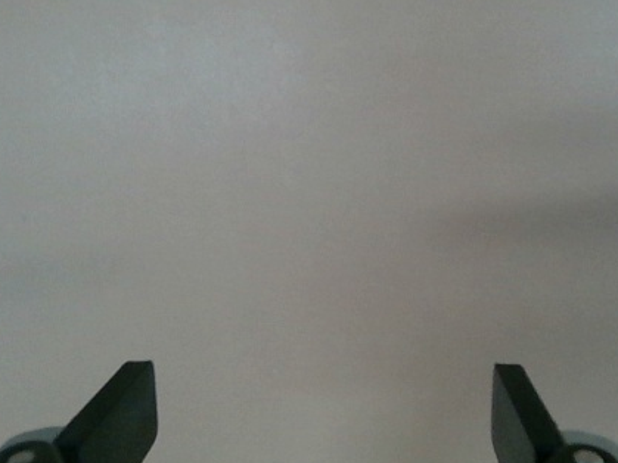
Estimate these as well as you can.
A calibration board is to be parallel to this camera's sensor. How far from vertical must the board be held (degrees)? 74
